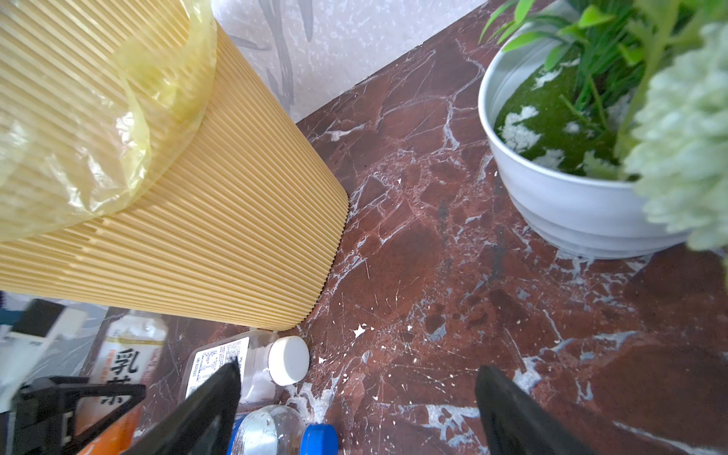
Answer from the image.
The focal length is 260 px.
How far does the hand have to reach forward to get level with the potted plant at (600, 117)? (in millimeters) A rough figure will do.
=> 82 mm
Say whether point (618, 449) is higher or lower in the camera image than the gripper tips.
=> lower
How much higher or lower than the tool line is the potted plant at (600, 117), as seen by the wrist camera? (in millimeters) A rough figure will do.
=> 76 mm up
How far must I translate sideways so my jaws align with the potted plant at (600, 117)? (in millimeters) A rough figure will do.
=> 132 mm right
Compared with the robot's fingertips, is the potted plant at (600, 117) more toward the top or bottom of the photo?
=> top
